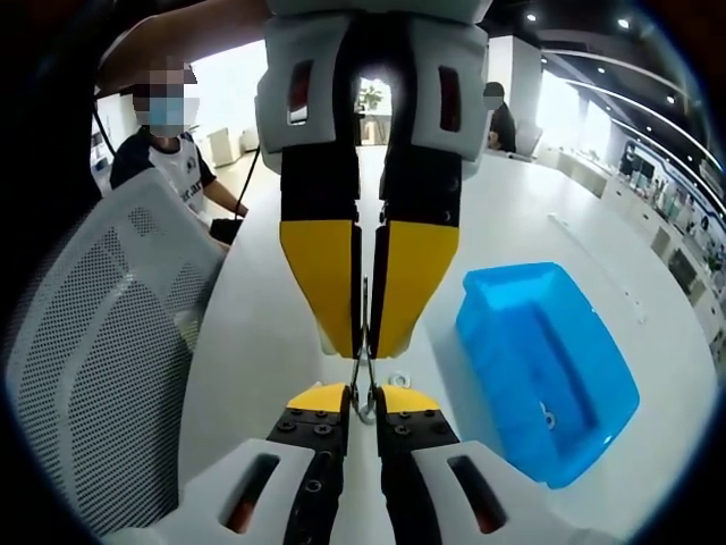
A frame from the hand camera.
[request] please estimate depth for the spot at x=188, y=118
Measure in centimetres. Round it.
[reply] 264 centimetres, roughly.
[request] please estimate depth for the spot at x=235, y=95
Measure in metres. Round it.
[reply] The spot at x=235, y=95 sits about 2.77 metres away.
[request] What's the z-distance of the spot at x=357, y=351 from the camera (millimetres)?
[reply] Approximately 80 millimetres.
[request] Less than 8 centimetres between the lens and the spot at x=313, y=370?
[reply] No.
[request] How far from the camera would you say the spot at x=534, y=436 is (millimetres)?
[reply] Estimated at 89 millimetres.
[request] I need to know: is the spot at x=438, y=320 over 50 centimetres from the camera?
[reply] No.
